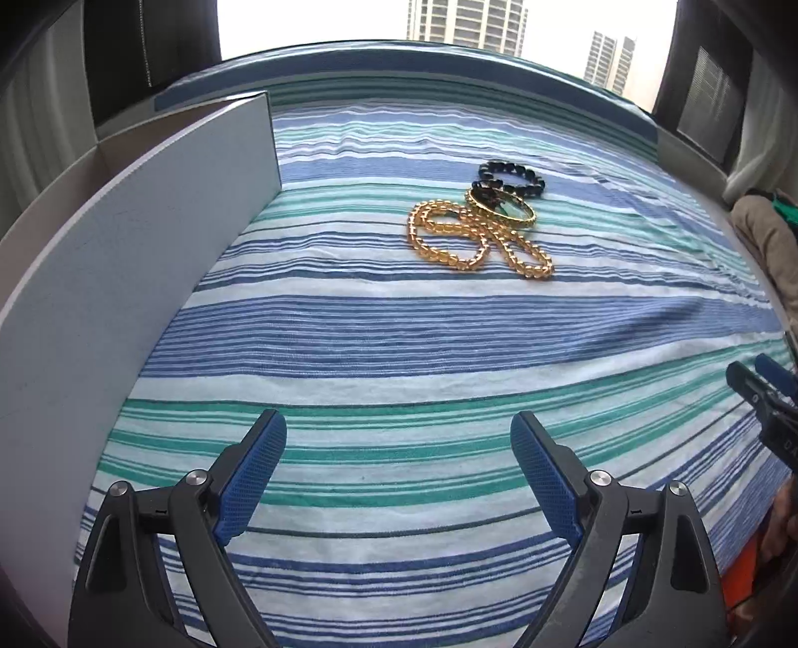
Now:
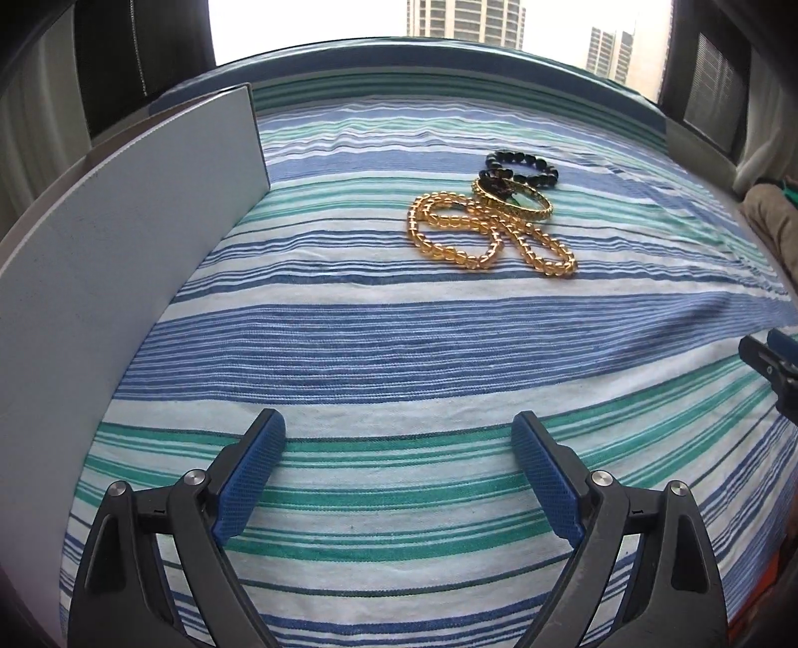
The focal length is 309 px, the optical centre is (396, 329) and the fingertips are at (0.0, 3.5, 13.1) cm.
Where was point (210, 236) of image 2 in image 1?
[229, 231]
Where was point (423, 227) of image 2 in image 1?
[421, 231]
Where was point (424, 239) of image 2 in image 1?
[422, 243]
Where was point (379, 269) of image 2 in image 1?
[384, 268]
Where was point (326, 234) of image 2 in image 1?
[336, 234]
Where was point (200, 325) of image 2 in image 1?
[225, 311]
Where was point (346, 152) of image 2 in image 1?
[351, 157]
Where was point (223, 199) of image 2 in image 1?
[240, 198]
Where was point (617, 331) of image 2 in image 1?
[586, 326]
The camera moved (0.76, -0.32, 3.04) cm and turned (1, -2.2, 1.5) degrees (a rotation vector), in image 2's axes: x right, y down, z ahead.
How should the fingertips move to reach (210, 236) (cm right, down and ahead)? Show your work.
Same point in image 1: (229, 231)
Lens distortion: too large to triangulate
Depth by eye ≈ 18.1 cm
Right of the camera ≈ -13.0 cm
Down from the camera ≈ -6.5 cm
From the fingertips = (right, down, depth) - fingertips = (-13.0, -6.5, 18.1) - (0.0, 3.5, 13.1) = (-13.0, -10.0, 5.0) cm
Between the fingers? no
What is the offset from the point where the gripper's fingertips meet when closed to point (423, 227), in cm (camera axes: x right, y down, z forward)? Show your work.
Same point in image 1: (421, 231)
Lens distortion: small
With the camera's turn undone = (421, 231) rotated by (-1, 2.2, -1.5) degrees = (430, 236)
Shift in y = 236 - 227 = 9 px, too small to triangulate
Depth by eye ≈ 19.5 cm
Right of the camera ≈ 1.8 cm
Down from the camera ≈ -6.7 cm
From the fingertips = (right, down, depth) - fingertips = (1.8, -6.7, 19.5) - (0.0, 3.5, 13.1) = (1.8, -10.2, 6.4) cm
Between the fingers? no
